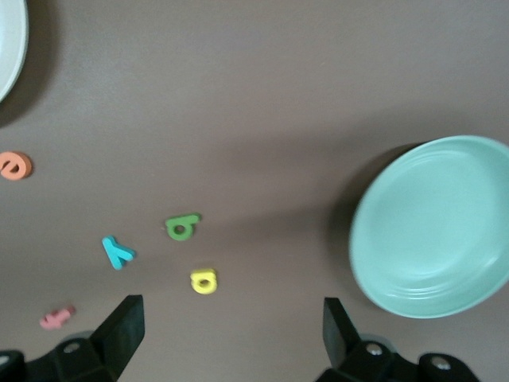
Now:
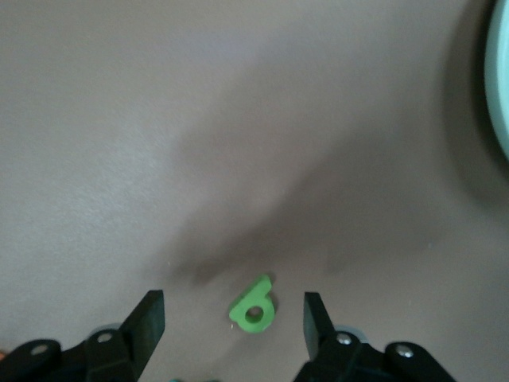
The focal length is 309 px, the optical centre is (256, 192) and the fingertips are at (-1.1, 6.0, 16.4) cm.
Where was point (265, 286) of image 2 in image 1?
[193, 219]
